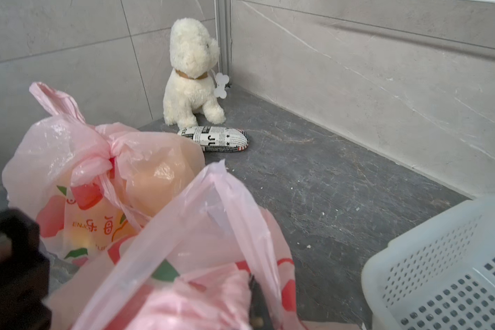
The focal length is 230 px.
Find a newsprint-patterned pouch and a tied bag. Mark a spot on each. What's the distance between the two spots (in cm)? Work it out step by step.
Newsprint-patterned pouch: at (216, 137), depth ≈ 50.0 cm
Tied bag: at (91, 184), depth ≈ 27.7 cm
Offset in the image plane ≈ 13.7 cm
Depth offset = 50.0 − 27.7 = 22.3 cm
Distance = √(offset in the image plane² + depth offset²) = √(13.7² + 22.3²) = 26.2 cm
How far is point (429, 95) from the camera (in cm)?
43.9
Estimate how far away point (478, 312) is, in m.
0.298
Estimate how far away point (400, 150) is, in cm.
51.1
